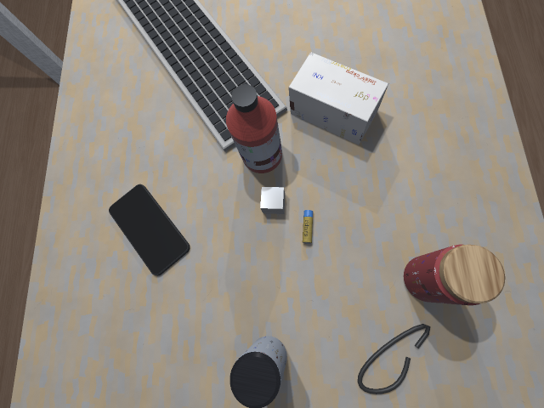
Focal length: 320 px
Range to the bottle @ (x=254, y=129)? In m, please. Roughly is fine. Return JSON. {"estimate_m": 0.41}
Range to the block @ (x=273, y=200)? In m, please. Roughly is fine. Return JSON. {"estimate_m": 0.48}
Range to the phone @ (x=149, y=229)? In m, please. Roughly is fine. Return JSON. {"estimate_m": 0.51}
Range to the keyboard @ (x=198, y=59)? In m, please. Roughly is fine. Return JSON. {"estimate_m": 0.59}
